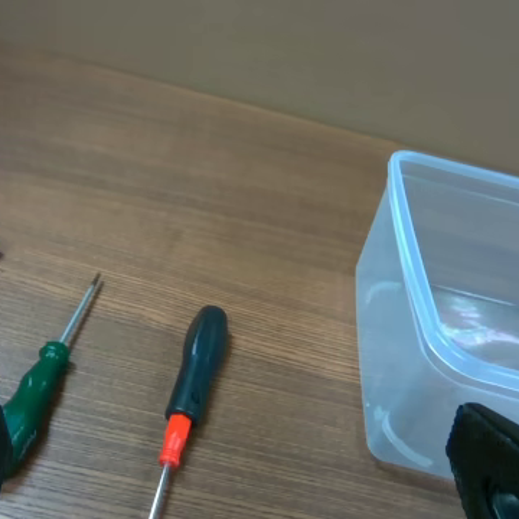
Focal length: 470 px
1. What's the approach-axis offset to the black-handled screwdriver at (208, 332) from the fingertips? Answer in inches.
About 6.0 in.
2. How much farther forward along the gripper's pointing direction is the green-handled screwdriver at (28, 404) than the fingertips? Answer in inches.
About 3.8 in.
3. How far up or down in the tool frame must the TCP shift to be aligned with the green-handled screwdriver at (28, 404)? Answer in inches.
Down by 3.4 in.
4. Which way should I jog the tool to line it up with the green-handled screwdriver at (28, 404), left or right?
Left.
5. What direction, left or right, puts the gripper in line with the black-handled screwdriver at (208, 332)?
Left.
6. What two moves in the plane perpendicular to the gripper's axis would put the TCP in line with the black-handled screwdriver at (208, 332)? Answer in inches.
Left by 0.5 in, down by 3.3 in.
